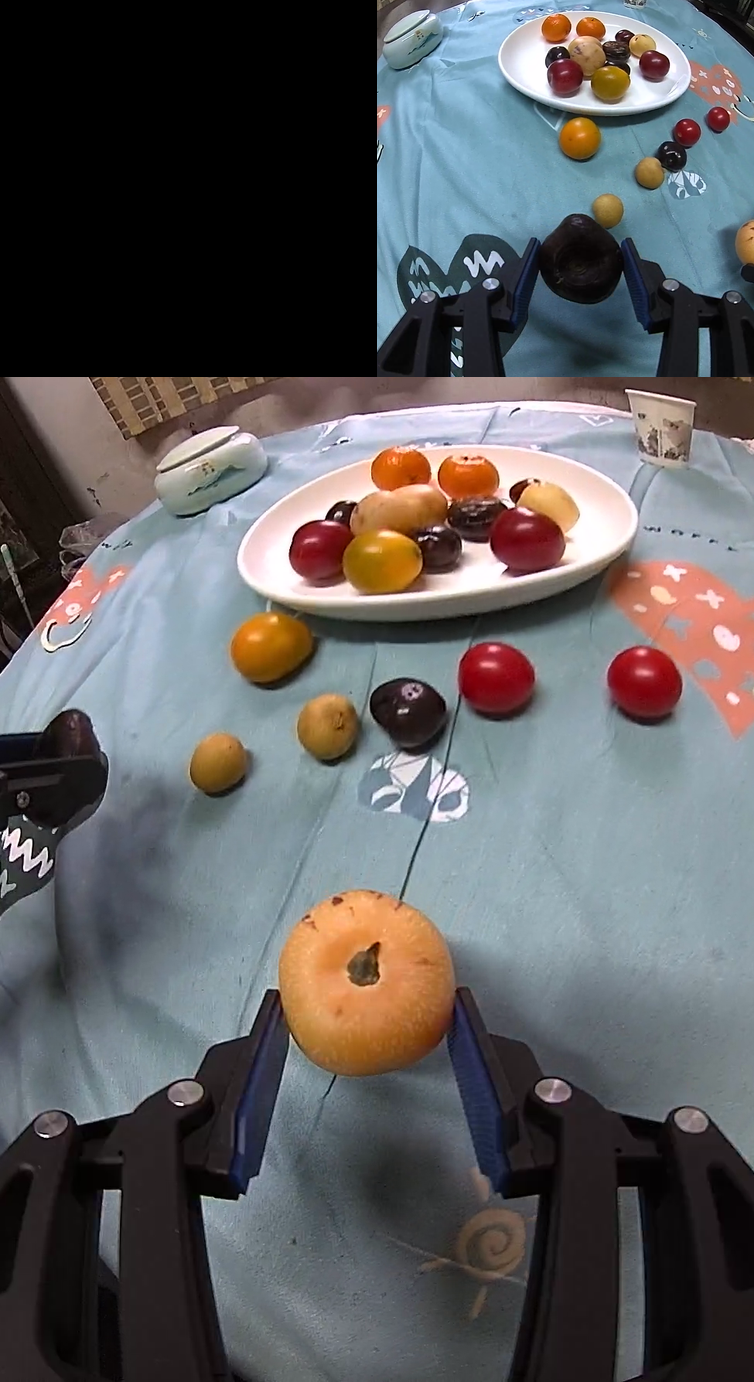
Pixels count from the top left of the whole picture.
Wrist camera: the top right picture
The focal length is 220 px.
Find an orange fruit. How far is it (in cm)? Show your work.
Pixel: (580, 138)
Opposite edges: (564, 154), (594, 123)
Apparent size = sqrt((594 - 564)^2 + (154 - 123)^2) = 43 px
Actual size ≈ 3.9 cm
Depth = focal length * actual size / apparent size = 220 * 3.9 / 43 = 20.0 cm
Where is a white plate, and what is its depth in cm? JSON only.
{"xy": [522, 67], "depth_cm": 24.8}
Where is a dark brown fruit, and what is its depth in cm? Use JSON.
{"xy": [582, 264], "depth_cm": 10.7}
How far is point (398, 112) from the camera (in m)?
0.22
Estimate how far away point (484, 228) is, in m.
0.17
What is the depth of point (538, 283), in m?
0.16
